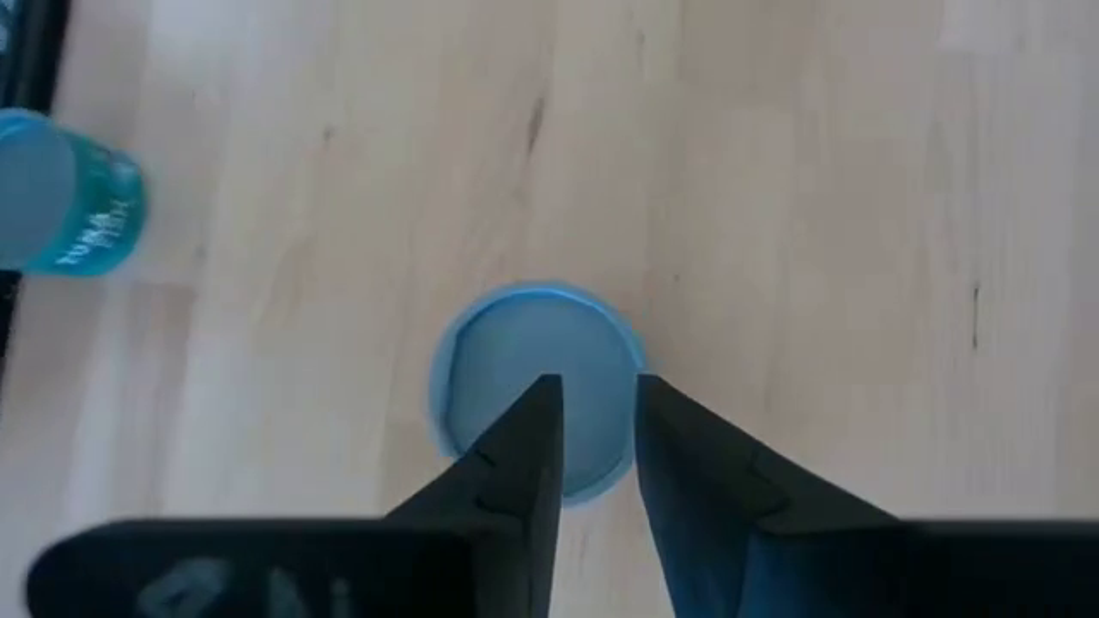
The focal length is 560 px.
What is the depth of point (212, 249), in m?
0.239
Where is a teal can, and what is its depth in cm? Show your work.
Location: (74, 208)
Edge pixels: (73, 133), (73, 275)
Size in pixels = 275 - 133 = 142 px
True size ≈ 5.9 cm
Depth = focal length * true size / size in pixels = 560 * 5.9 / 142 = 23.3 cm
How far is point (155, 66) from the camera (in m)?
0.252
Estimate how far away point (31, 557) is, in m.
0.242
